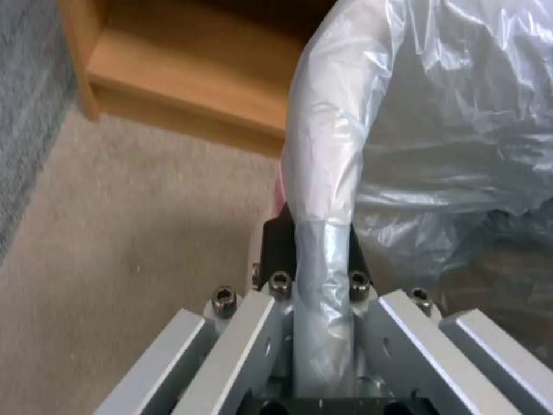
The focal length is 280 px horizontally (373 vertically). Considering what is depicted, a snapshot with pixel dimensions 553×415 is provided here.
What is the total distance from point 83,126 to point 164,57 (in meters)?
0.139

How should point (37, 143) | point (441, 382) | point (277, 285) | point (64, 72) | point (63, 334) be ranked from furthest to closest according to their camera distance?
1. point (64, 72)
2. point (37, 143)
3. point (63, 334)
4. point (277, 285)
5. point (441, 382)

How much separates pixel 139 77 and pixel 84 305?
0.758ft

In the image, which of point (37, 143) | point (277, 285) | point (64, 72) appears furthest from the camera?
point (64, 72)

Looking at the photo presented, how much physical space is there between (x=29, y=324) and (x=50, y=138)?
0.192 metres

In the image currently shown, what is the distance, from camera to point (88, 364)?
1.009 feet

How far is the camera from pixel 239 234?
1.389 ft

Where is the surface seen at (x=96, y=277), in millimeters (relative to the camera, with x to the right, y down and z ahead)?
(-217, 65, 342)

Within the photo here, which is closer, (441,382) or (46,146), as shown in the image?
(441,382)

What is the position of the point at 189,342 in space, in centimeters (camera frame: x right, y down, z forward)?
(-2.4, 2.9, 8.0)

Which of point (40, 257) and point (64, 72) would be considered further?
point (64, 72)

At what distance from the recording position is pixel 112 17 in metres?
0.417

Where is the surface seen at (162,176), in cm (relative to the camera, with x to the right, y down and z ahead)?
(-16.7, -3.2, 42.0)

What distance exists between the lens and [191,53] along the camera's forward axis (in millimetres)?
441

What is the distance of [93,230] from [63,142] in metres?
0.115

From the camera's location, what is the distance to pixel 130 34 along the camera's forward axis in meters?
0.416

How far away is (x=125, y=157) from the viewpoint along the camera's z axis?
41.3 centimetres

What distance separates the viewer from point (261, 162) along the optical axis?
48.8cm

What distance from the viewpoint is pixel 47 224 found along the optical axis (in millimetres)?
348

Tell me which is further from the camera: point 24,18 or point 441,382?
point 24,18

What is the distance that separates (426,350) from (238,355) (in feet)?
0.155

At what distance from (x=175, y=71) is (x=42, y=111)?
0.193 m

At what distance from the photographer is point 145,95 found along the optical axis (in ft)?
1.288
